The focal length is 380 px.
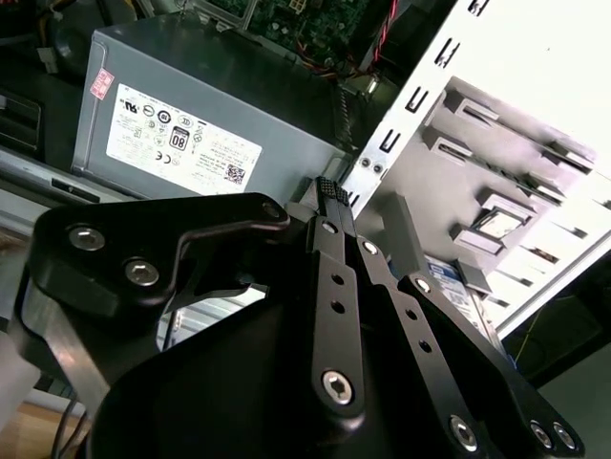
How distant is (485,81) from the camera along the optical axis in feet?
1.070

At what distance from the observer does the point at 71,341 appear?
6.8cm

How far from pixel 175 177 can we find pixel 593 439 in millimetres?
1977

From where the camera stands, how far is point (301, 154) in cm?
20.3

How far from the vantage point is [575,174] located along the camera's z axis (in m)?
0.362

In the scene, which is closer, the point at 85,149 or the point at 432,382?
the point at 432,382

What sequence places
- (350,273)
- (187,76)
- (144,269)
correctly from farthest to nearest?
1. (187,76)
2. (350,273)
3. (144,269)

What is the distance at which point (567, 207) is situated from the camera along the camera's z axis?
0.391 meters

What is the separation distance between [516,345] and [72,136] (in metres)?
1.797

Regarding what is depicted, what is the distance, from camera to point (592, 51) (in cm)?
30.9

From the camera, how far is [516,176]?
0.360 metres

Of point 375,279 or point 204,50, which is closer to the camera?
point 375,279

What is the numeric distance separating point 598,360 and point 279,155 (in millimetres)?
1934

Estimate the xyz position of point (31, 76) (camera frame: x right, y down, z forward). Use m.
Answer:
(-0.223, -0.123, 0.306)

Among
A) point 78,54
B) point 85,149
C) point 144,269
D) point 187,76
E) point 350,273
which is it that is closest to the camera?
point 144,269

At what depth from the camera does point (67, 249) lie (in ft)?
0.225

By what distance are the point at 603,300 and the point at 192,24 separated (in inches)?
66.88

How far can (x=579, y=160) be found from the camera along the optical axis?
1.085 ft

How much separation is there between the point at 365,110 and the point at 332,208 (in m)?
0.161

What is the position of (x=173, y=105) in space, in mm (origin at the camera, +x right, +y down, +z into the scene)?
(-67, -62, 191)

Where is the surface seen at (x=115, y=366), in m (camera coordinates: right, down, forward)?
(-0.033, 0.024, 0.065)

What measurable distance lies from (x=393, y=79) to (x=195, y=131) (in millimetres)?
104
